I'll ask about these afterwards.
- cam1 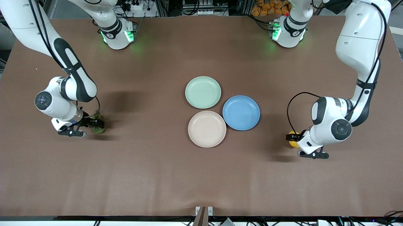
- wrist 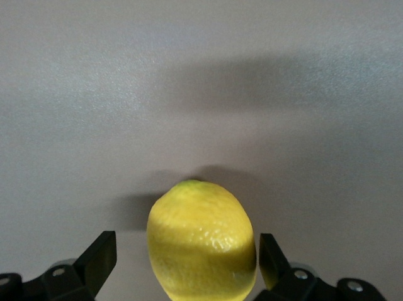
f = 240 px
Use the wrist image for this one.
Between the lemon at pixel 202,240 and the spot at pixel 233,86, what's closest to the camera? the lemon at pixel 202,240
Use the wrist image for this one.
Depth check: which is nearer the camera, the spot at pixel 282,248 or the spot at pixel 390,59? the spot at pixel 390,59
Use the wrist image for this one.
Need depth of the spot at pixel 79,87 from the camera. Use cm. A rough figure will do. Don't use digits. sixteen centimetres
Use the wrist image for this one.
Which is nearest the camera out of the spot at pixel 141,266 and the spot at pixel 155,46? the spot at pixel 155,46
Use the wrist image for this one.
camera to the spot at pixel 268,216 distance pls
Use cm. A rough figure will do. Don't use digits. eighteen centimetres
